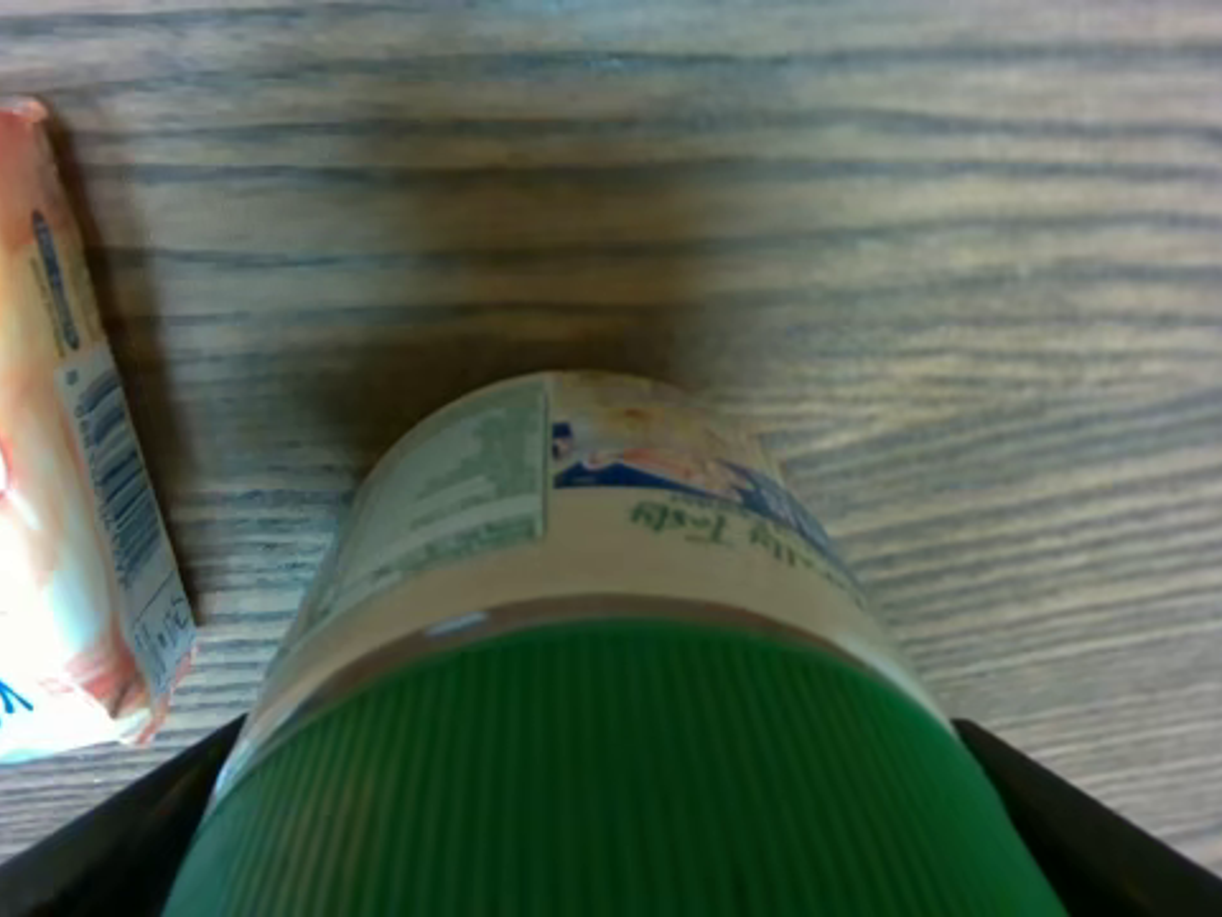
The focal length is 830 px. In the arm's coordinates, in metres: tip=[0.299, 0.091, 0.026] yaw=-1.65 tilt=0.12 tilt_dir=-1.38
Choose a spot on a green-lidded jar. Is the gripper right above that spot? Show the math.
Green-lidded jar: pixel (599, 722)
Spot straight below the gripper: (590, 600)
Error right in the picture ≈ -0.004 m
Error up in the picture ≈ 0.031 m (measured in the arm's xy plane; from this camera angle, the point appears below the landing spot)
Picture right, in the arm's axes = (cos(yaw), sin(yaw)) = (cos(-1.65), sin(-1.65)) = (-0.079, -0.997)
Picture up, in the arm's axes = (-sin(yaw), cos(yaw)) = (0.997, -0.079)
Move = error right × picture right + error up × picture up = -0.004 × (-0.079, -0.997) + 0.031 × (0.997, -0.079) = (0.031, 0.002) m
Goal = tip + move = (0.299, 0.091) + (0.031, 0.002) = (0.330, 0.093) m
Length of the move = √(0.031² + 0.002²) = 0.031 m
Lined up (within 0.02 m)? 0.031 ≥ 0.02, so no
